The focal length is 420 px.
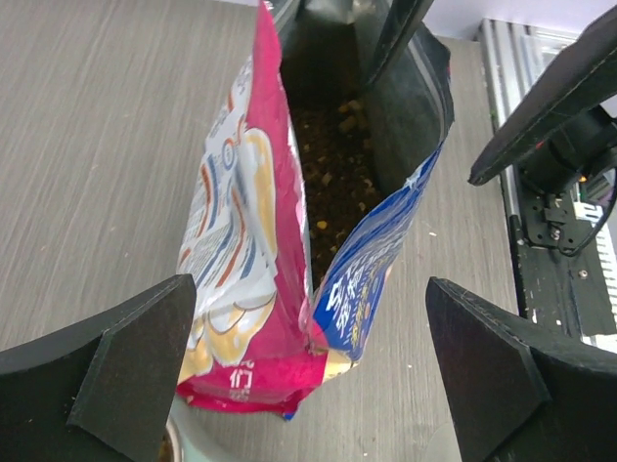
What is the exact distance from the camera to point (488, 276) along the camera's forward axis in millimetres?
487

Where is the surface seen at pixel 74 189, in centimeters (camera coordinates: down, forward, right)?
(-4.8, 48.1, -26.4)

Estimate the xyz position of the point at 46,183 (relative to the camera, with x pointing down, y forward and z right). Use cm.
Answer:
(-5.4, 48.0, -29.6)

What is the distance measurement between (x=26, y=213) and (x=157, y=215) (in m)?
0.138

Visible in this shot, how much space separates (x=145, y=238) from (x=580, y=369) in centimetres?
45.6

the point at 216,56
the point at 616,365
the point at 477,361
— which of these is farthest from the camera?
the point at 216,56

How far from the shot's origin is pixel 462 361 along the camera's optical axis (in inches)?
4.42

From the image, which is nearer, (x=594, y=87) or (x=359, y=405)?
(x=594, y=87)

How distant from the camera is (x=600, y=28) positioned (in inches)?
5.10

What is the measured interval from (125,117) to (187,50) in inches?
5.49

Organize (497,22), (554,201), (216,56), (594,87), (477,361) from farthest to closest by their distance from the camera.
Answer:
(497,22)
(216,56)
(554,201)
(594,87)
(477,361)

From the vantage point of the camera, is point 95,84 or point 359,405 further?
point 95,84

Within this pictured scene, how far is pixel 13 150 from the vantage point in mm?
494

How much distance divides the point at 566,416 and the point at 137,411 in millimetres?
92

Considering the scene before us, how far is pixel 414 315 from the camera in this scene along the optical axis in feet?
1.498

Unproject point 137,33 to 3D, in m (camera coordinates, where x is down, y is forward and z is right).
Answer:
(-0.278, 0.596, -0.241)

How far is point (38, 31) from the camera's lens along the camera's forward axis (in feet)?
1.895

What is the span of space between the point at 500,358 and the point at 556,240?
0.491 m

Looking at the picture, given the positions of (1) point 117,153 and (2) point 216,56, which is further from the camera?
(2) point 216,56

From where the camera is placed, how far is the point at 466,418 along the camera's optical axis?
0.110 meters

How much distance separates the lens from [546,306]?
0.476m

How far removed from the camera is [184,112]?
1.785 feet

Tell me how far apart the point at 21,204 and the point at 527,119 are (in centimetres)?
50.5
